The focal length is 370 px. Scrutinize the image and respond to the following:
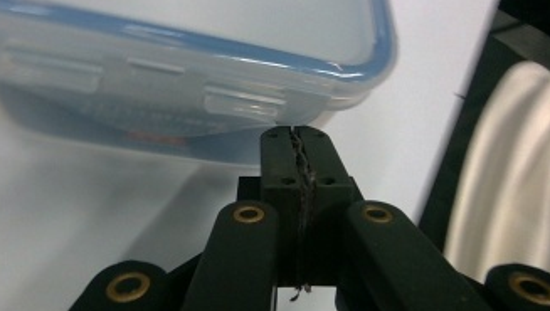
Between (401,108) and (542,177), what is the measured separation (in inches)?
3.61

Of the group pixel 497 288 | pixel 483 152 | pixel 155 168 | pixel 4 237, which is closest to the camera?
pixel 497 288

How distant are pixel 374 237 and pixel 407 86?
5.80 inches

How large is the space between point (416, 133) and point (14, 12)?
166 millimetres

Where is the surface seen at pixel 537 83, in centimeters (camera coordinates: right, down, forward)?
(18.1, -5.0, 25.8)

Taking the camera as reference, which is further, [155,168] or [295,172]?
[155,168]

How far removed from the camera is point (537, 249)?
18.8cm

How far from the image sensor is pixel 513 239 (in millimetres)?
194

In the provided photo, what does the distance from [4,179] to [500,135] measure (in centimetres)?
25.2

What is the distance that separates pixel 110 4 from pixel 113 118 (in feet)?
0.221

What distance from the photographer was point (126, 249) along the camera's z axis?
0.119 metres

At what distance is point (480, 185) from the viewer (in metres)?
0.210

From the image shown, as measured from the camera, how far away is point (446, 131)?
0.629ft

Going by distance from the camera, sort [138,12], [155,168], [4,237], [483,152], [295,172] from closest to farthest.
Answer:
1. [295,172]
2. [4,237]
3. [155,168]
4. [138,12]
5. [483,152]

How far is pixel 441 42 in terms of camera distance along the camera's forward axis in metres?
0.222

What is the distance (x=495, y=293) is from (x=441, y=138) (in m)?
0.139

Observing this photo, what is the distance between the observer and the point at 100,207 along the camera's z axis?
0.122 m

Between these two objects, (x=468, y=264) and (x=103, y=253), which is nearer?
(x=103, y=253)

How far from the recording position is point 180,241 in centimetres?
12.6

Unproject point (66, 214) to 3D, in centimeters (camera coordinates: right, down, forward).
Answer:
(-6.9, 1.9, 11.8)

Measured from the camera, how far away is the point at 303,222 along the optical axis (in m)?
0.080

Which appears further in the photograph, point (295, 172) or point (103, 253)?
point (103, 253)

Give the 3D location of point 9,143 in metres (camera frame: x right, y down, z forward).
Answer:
(-0.092, -0.004, 0.121)
